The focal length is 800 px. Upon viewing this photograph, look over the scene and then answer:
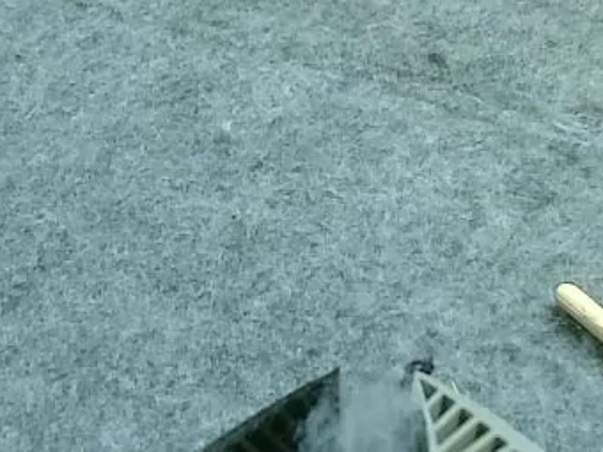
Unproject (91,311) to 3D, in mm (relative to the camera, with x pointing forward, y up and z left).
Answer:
(211, -22, 54)

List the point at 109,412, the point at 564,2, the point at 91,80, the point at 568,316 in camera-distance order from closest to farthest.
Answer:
the point at 568,316
the point at 109,412
the point at 564,2
the point at 91,80

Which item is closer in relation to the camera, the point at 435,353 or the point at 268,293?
the point at 435,353

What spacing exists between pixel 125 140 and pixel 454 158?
3.76 inches

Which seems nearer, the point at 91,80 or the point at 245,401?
the point at 245,401

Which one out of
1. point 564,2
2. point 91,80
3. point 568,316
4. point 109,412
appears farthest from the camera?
point 91,80

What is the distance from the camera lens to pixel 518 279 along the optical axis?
0.597 feet

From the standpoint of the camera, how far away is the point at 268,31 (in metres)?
0.243

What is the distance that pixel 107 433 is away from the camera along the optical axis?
0.193 meters

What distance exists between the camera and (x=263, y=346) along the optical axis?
0.631 ft

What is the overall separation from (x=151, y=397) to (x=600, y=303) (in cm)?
10.7

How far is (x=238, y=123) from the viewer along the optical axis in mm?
228

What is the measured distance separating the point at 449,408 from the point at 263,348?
73 mm

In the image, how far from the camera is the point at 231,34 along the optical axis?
246mm

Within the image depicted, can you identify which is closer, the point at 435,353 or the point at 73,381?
the point at 435,353

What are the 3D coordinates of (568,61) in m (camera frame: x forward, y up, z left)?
(0.208, 0.043, -0.070)

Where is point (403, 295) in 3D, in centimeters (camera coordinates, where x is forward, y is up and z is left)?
(18.8, -1.6, -2.4)

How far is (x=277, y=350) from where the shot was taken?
191 millimetres

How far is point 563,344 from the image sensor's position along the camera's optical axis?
0.562 ft

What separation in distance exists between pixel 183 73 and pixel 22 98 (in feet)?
0.171

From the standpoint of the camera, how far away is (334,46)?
0.233 metres

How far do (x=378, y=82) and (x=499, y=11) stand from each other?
39 mm

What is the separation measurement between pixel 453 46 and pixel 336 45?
0.112 ft
